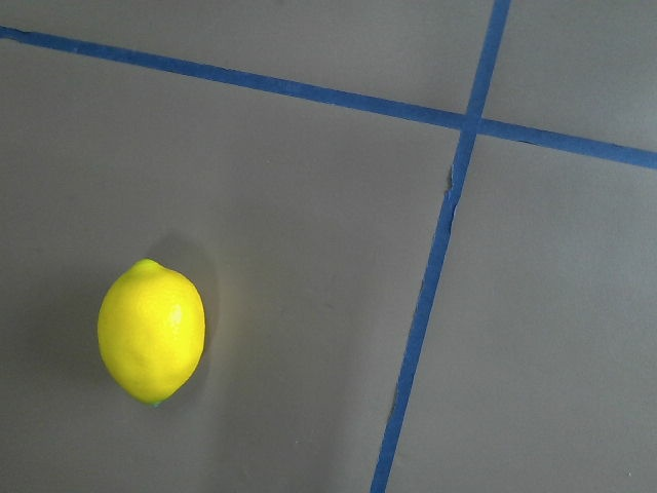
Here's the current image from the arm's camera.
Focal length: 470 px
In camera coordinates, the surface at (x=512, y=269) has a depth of 30.7 centimetres.
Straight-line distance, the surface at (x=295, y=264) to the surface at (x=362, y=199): 6.4 centimetres.
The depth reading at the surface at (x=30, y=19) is 35.0 centimetres.
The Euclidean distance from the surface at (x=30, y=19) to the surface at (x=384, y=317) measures 33.9 centimetres.
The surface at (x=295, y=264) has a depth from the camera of 32.8 centimetres.
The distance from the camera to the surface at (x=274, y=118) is 32.5 centimetres.
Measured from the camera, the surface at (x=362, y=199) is 31.9 centimetres away.
